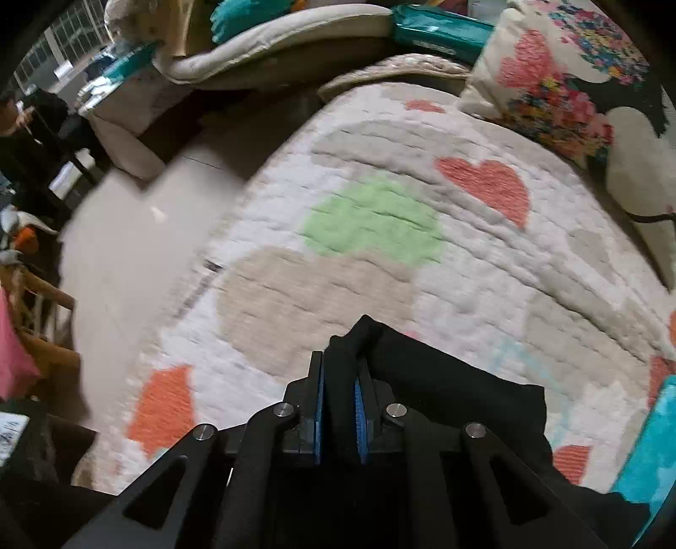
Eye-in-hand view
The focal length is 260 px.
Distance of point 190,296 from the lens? approximately 19.7cm
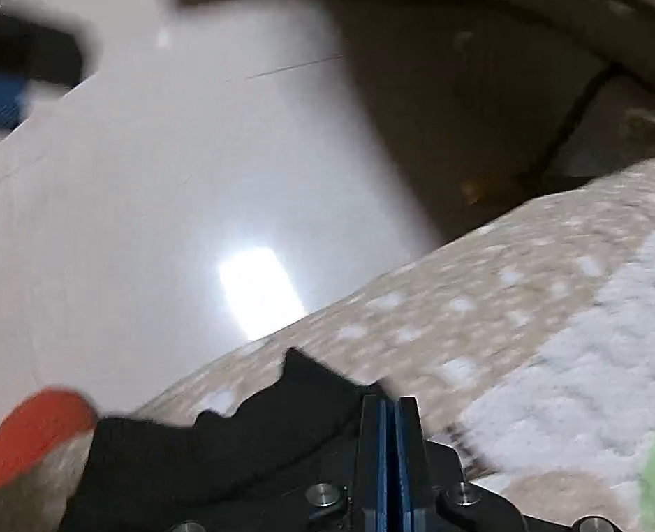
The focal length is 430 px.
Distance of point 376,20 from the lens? approximately 81.5cm
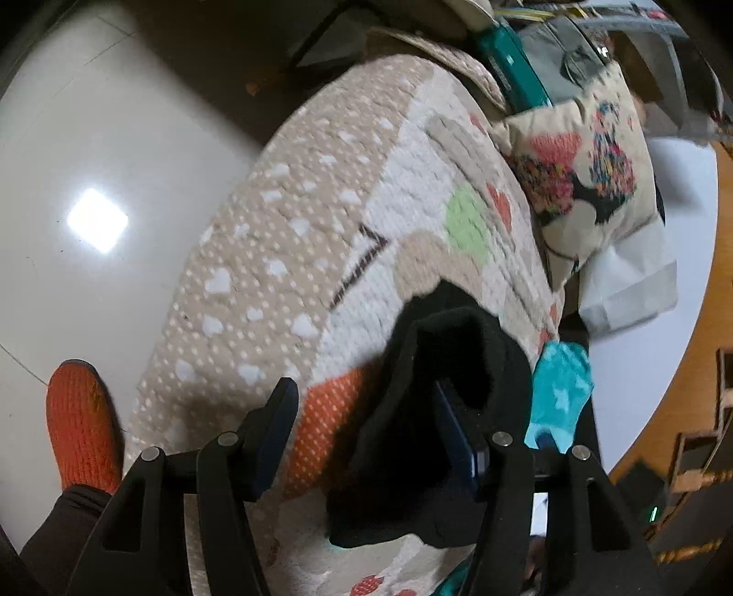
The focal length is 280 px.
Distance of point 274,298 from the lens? approximately 15.8cm
